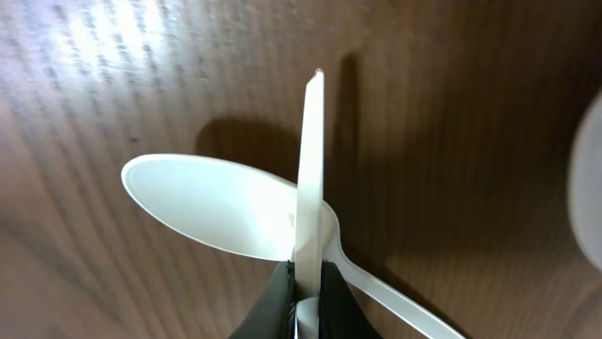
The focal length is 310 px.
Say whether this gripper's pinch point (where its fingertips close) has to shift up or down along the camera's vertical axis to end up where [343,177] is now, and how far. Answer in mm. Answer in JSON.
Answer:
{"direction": "up", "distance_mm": 31}

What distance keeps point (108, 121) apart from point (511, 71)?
0.106m

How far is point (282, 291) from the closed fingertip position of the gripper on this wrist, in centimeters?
2.5

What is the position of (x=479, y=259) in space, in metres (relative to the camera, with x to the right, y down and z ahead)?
(0.063, 0.032, 0.108)

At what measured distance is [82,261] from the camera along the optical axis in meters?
0.110

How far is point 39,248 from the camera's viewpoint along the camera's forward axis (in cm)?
10.7

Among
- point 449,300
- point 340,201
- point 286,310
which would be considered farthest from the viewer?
point 449,300

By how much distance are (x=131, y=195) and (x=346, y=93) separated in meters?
0.068

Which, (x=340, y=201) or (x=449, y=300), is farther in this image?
(x=449, y=300)

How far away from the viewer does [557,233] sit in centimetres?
10.2

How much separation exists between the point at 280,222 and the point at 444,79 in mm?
59

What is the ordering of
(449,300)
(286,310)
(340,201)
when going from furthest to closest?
(449,300) → (340,201) → (286,310)

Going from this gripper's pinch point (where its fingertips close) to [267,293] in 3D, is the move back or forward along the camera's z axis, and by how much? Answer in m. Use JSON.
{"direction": "back", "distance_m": 0.024}

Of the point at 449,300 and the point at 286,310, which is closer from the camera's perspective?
the point at 286,310

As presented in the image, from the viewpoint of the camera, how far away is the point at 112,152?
0.088 m

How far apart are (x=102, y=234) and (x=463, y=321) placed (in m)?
0.143

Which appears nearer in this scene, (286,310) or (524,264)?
(286,310)

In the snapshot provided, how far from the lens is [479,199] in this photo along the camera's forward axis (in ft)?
0.312

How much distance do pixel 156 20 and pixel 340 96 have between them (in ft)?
0.155

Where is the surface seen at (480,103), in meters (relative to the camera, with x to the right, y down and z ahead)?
(0.047, -0.018, 0.080)

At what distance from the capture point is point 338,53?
0.242ft

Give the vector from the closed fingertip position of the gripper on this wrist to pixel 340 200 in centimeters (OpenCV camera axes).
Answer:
(1.3, -2.4, 0.0)

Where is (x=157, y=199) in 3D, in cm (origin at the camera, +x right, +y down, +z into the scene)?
(-4.2, 0.9, 8.8)

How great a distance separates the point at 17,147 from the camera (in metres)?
0.087

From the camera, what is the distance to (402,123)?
8.3 cm

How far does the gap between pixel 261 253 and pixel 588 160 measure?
0.095 metres

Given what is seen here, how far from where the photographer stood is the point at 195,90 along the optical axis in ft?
0.258
